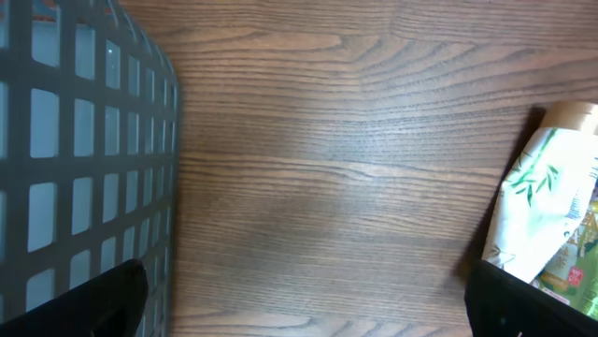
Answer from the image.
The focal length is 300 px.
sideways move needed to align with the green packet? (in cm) Right 23.9 cm.
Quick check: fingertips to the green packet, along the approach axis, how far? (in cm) Around 12.9 cm.
